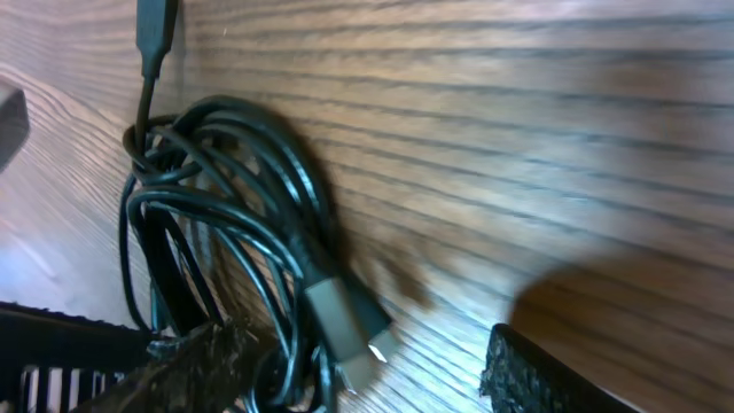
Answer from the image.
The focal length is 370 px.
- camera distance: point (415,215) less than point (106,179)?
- Yep.
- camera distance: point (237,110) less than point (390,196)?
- Nope.
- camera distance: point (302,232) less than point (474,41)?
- Nope.
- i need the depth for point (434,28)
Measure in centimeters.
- 9.8 centimeters.
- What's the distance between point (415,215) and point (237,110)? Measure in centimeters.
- 7.6 centimeters.
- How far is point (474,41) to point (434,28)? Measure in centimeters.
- 1.2 centimeters.
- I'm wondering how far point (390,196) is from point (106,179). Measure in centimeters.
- 20.1 centimeters.
